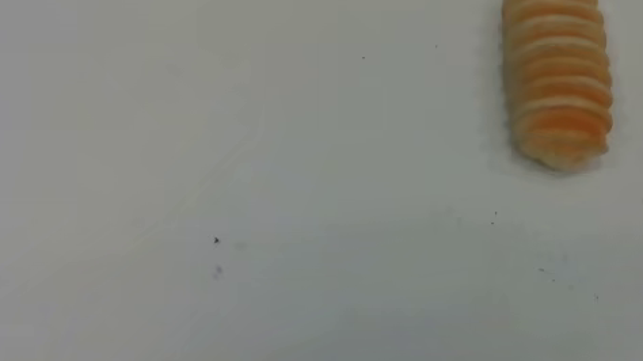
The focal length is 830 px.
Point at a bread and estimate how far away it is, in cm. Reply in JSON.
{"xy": [555, 61], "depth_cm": 50.2}
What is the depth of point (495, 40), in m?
0.564
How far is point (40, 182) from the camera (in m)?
0.511
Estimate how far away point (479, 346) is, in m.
0.462
